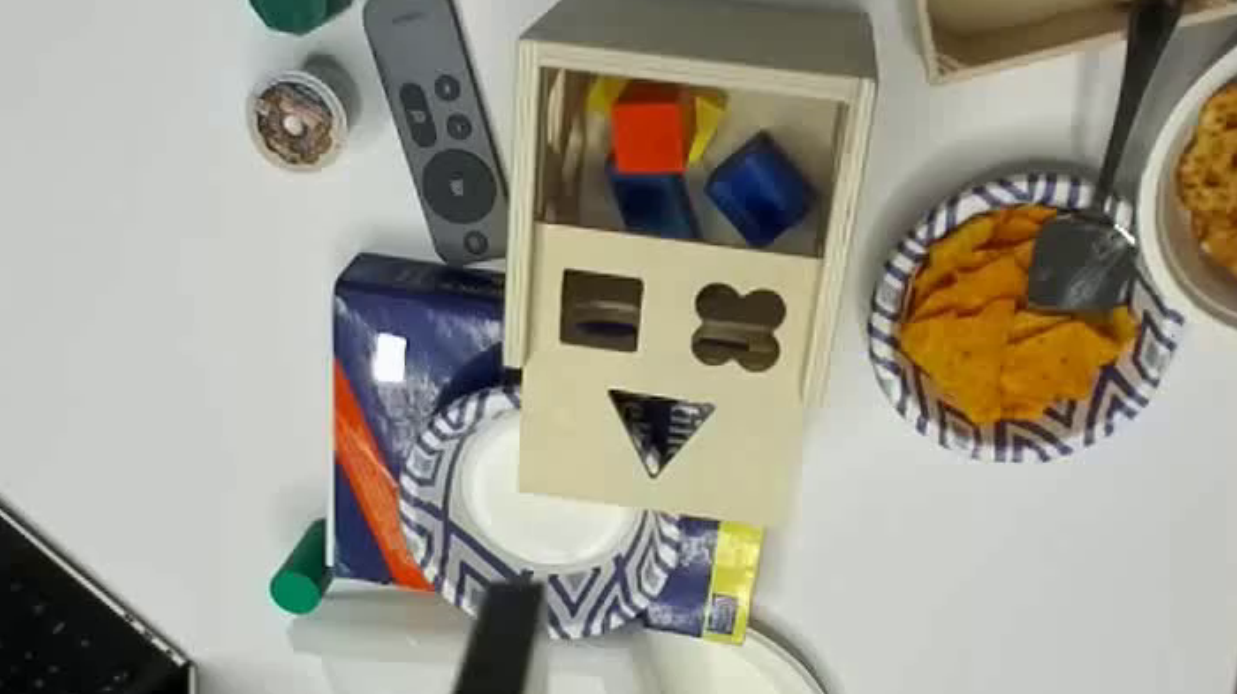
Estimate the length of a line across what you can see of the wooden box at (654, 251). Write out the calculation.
True size: about 14.1 cm
Edge pixels: (510, 236), (847, 273)
Apparent size = sqrt((847 - 510)^2 + (273 - 236)^2) = 339 px
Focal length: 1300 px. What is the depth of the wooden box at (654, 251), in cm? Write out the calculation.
Distance = focal length * true size / apparent size = 1300 * 14.1 / 339 = 54.1 cm
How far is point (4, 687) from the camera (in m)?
0.849
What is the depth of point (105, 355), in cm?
76.6
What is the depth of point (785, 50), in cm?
53.4
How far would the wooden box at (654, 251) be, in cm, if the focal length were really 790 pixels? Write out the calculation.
Distance = focal length * true size / apparent size = 790 * 14.1 / 339 = 32.9 cm
